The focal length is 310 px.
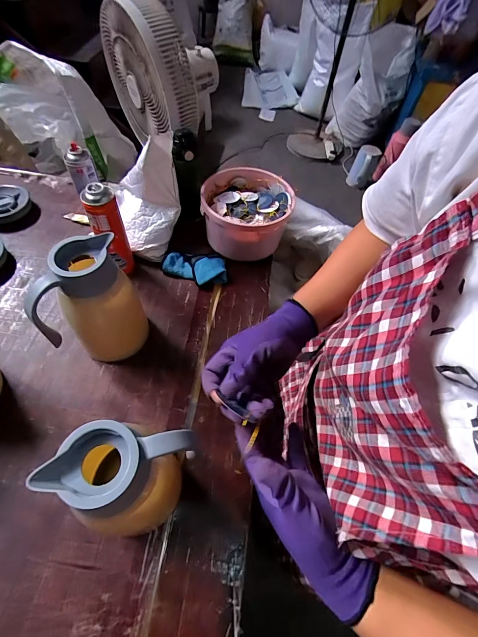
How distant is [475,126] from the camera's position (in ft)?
0.75

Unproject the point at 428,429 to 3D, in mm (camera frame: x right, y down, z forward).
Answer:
(105, 62, 177)

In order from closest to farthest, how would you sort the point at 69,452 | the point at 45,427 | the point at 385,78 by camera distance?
the point at 69,452, the point at 45,427, the point at 385,78

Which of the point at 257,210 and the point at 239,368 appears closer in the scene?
the point at 239,368

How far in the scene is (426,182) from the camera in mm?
267

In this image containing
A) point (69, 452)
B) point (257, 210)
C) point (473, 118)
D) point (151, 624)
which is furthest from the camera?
point (257, 210)

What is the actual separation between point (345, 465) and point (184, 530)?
0.32m

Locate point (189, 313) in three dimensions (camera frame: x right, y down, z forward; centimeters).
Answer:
(-11.7, -1.0, 71.4)

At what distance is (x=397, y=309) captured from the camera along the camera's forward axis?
231 mm

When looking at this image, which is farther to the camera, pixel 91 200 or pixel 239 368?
pixel 91 200

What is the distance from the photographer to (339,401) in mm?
307

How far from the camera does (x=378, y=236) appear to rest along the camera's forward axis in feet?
1.28

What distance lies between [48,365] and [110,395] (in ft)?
0.50

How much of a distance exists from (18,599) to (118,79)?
127.5cm

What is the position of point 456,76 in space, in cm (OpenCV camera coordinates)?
(133.1, -148.4, 199.5)

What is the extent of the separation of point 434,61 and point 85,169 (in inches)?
85.87

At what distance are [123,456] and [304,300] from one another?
277 mm

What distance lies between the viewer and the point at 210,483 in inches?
20.61

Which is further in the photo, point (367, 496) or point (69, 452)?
point (69, 452)

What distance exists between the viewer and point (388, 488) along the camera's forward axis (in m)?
0.26

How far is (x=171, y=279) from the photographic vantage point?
76.7cm

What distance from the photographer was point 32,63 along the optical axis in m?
1.70

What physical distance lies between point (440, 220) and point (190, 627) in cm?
57.1
